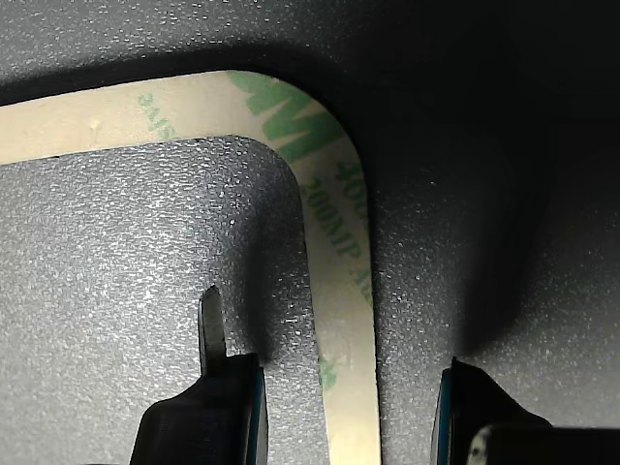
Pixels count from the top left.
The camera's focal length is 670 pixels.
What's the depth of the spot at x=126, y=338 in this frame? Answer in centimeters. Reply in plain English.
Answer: The spot at x=126, y=338 sits 13.5 cm from the camera.
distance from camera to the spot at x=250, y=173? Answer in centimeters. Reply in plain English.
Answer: The spot at x=250, y=173 is at a depth of 11.8 cm.
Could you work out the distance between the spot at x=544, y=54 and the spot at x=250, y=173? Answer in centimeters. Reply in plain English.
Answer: The distance of the spot at x=544, y=54 from the spot at x=250, y=173 is about 5.7 cm.
